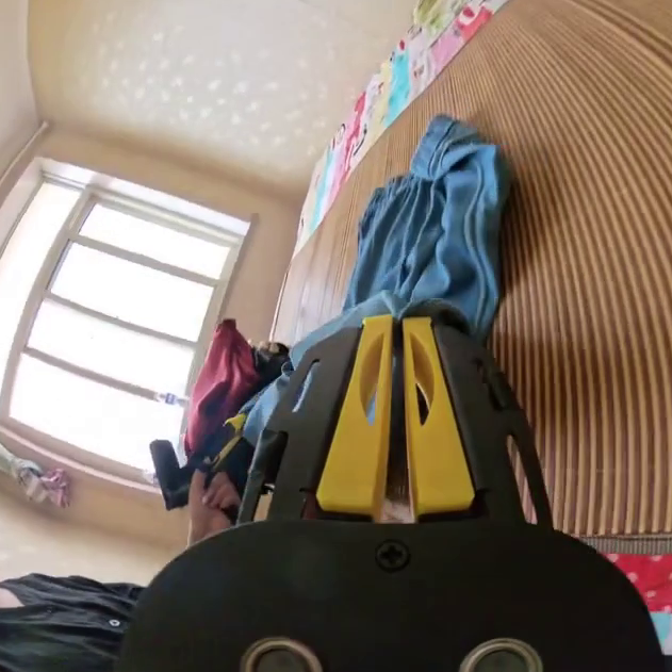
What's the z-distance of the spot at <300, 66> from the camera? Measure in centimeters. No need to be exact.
136 cm

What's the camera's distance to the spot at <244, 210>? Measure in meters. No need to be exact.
2.34 m

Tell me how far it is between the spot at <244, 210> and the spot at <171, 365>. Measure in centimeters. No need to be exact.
135 cm

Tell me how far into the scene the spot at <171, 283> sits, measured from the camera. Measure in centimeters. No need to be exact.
224 cm

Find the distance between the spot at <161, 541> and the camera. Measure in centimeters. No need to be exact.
171 cm

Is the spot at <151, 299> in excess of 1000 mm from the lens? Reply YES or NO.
YES

